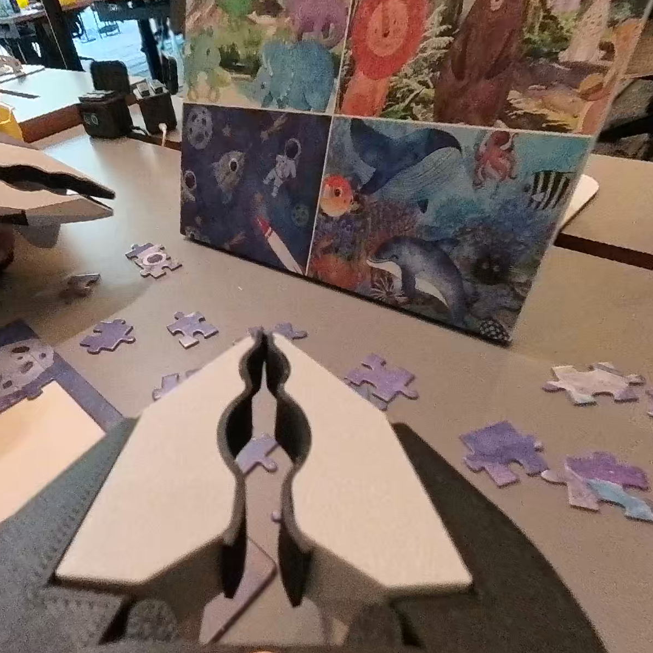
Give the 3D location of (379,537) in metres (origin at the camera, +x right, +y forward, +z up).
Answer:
(0.008, 0.069, -0.034)

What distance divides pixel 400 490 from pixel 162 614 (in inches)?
1.73

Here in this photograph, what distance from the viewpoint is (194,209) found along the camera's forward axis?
40.4 cm

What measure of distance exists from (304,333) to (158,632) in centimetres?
25.6

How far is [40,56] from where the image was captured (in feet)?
12.97

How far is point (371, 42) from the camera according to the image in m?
0.29

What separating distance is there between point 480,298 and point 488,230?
39mm

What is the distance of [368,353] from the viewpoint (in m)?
0.29

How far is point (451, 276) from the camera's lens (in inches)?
11.55

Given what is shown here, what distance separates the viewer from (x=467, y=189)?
0.919ft

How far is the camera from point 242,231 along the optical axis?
0.38m

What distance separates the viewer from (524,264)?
27.0cm

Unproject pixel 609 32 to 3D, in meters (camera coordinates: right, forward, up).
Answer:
(0.123, 0.235, 0.129)

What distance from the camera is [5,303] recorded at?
356mm

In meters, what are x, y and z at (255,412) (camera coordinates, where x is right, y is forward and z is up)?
(-0.043, 0.252, -0.052)
